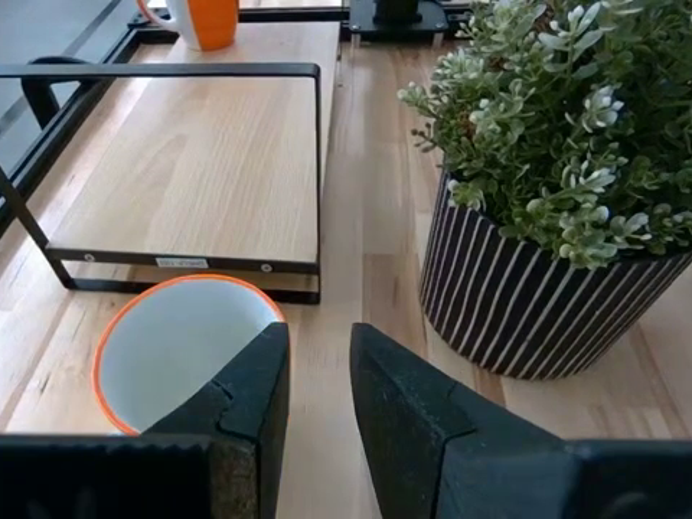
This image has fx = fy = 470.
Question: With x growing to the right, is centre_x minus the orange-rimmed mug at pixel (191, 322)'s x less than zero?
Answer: No.

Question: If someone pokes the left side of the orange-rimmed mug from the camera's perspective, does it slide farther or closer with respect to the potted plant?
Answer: Closer.

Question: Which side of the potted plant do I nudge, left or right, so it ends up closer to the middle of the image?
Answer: Right.

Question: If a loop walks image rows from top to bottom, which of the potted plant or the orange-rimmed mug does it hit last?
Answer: The orange-rimmed mug.

